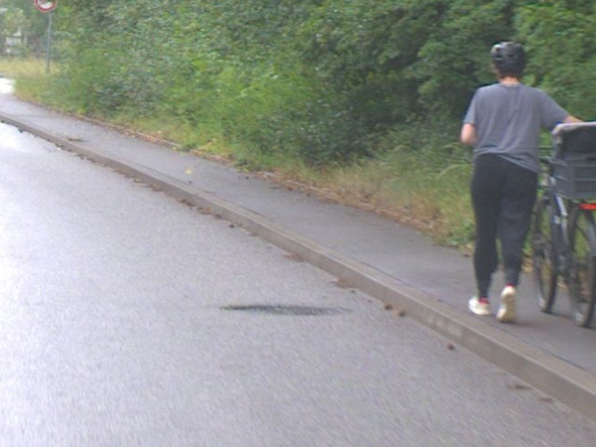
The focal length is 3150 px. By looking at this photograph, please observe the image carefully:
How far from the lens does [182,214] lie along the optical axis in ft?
93.5

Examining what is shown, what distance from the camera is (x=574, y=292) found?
18.6 m

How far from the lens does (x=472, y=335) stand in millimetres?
18036

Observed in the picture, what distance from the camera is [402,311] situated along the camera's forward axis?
19295mm

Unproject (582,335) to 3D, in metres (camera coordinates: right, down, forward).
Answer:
(1.52, 0.59, 16.88)

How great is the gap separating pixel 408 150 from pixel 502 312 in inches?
546

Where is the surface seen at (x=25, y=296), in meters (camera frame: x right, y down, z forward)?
(-1.74, 0.46, 20.08)

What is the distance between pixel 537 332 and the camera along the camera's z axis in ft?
56.6

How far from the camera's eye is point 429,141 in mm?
33184

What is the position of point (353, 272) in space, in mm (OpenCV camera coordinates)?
(392, 346, 22356)

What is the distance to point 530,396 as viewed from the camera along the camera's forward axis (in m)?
14.9

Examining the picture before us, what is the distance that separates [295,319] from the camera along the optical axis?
19.1 m

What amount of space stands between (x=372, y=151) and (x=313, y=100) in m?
2.45

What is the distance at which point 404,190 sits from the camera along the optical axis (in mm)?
29910

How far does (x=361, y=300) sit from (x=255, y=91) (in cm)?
2215
